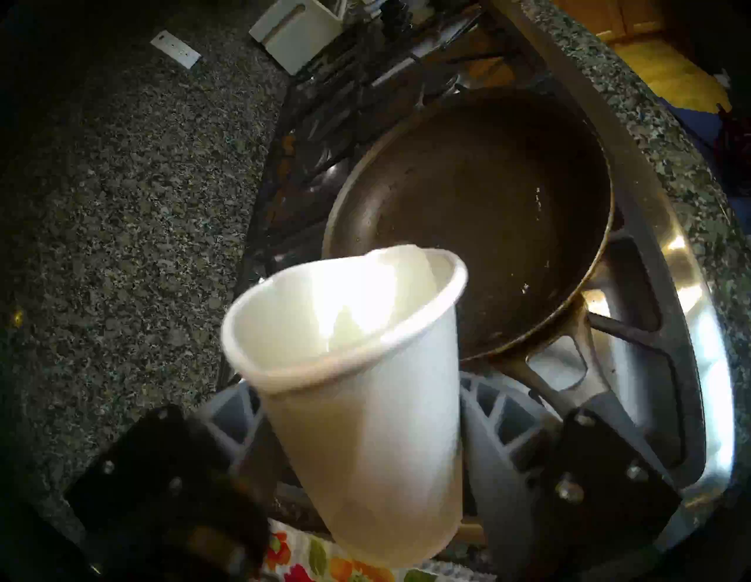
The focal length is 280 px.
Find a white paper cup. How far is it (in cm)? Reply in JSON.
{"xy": [357, 389], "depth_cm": 6.1}
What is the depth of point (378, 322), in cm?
11.3
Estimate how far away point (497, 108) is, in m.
0.19
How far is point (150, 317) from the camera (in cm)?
37.3
